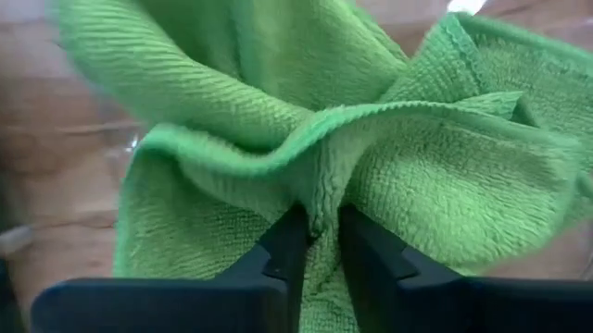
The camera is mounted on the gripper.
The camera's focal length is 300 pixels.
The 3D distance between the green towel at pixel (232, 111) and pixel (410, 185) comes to 63 millimetres.
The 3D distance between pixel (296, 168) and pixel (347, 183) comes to 18 millimetres.
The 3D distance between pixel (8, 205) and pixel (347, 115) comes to 193 millimetres.
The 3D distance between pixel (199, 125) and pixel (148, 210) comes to 35 millimetres.
